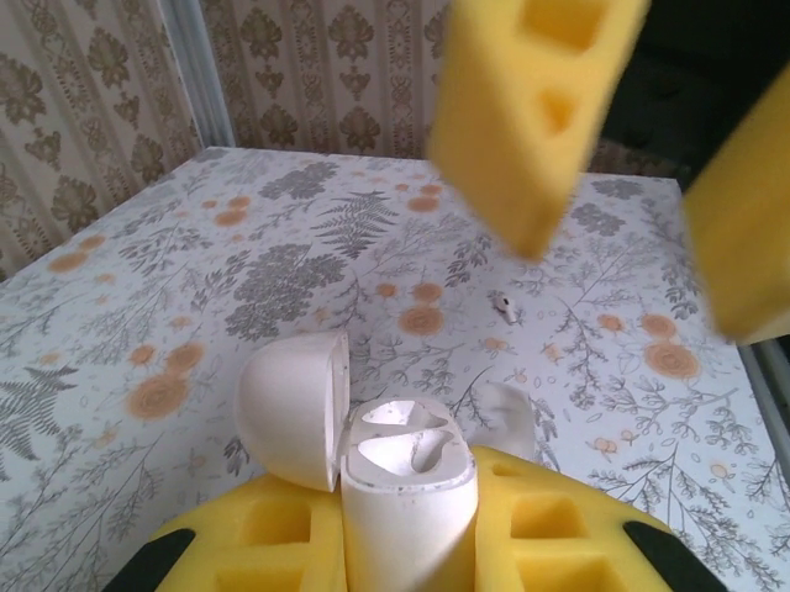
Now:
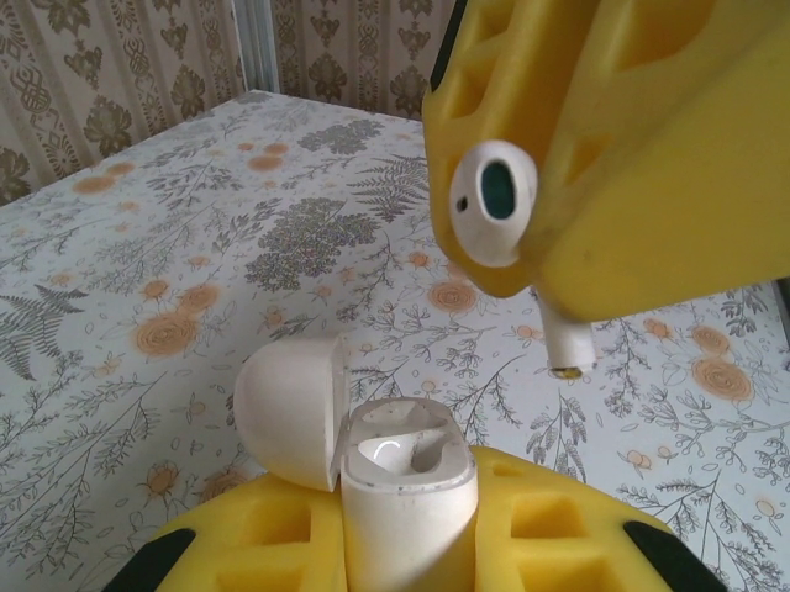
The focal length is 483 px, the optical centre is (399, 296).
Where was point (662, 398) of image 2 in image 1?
[620, 387]
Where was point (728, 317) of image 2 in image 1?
[672, 302]
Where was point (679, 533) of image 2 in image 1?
[648, 507]
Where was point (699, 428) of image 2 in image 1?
[655, 408]
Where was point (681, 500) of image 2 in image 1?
[646, 476]
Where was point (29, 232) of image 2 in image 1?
[11, 317]
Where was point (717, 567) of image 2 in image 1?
[682, 531]
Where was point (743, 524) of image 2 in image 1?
[701, 489]
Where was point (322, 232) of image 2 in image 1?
[293, 277]
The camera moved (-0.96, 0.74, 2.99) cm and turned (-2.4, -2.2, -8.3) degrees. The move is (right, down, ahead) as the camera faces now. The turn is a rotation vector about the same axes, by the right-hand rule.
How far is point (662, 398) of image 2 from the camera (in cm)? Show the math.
Same point in image 1: (620, 387)
Lens distortion: small
Without the rotation = (620, 387) rotated by (2.4, 2.2, 8.3) degrees = (627, 400)
Parallax in x = 627 − 662 = -35 px
Pixels from centre = 627 − 399 = 228 px
Depth = (focal length × move right − pixels from centre × move ahead) ÷ parallax = (483 × (-0.96) − 228 × 2.99) ÷ (-35) = (-463.68 − 681.72) ÷ (-35) = -1145.4 ÷ (-35) = 32.7 cm
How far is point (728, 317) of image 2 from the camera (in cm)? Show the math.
Same point in image 1: (672, 302)
Lens distortion: small
Without the rotation = (672, 302) rotated by (2.4, 2.2, 8.3) degrees = (694, 323)
Parallax in x = 694 − 728 = -34 px
Pixels from centre = 694 − 399 = 295 px
Depth = (focal length × move right − pixels from centre × move ahead) ÷ parallax = (483 × (-0.96) − 295 × 2.99) ÷ (-34) = (-463.68 − 882.05) ÷ (-34) = -1345.73 ÷ (-34) = 39.6 cm
